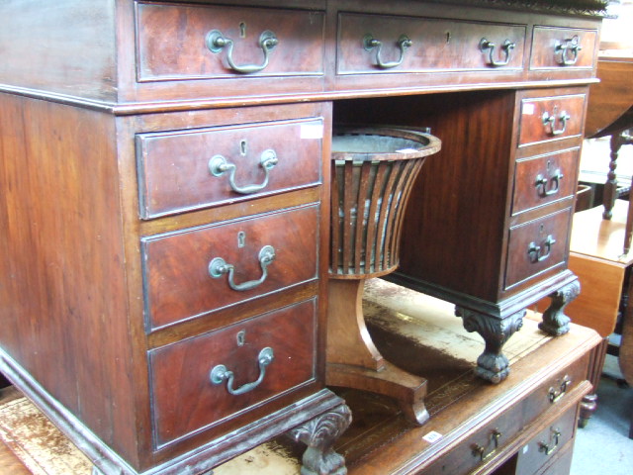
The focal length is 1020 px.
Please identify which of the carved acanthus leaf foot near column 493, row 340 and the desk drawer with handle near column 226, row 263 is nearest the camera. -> the desk drawer with handle
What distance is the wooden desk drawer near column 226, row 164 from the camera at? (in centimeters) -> 170 centimetres
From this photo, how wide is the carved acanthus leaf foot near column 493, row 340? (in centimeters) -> 13 centimetres
